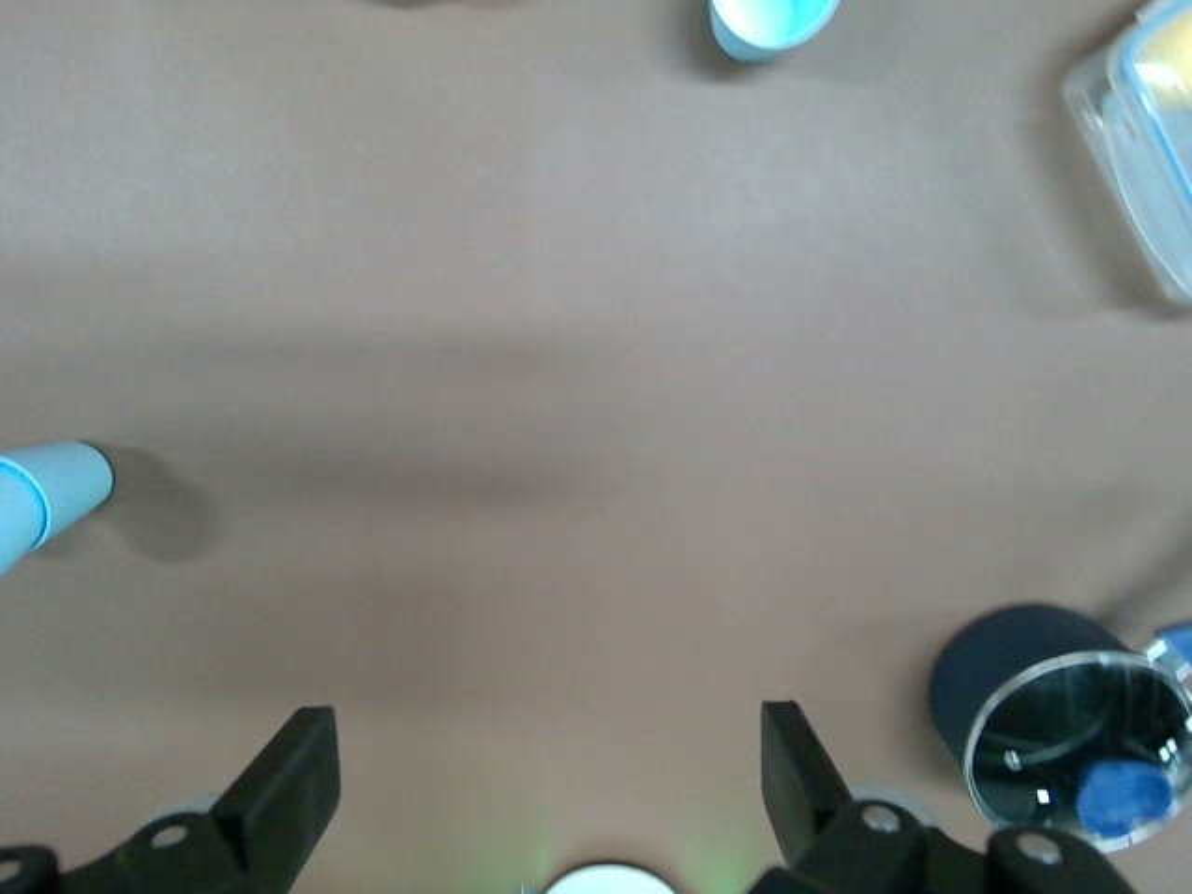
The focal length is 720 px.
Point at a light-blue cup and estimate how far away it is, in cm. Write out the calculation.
Position in the image: (755, 28)
Edge pixels: (714, 31), (818, 31)
Apparent size = 818 - 714 = 104 px
True size ≈ 6.5 cm
Distance from the camera = focal length * true size / apparent size = 720 * 6.5 / 104 = 45.0 cm
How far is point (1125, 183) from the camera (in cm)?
48.5
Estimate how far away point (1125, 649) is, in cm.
54.7
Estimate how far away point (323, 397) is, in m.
0.570
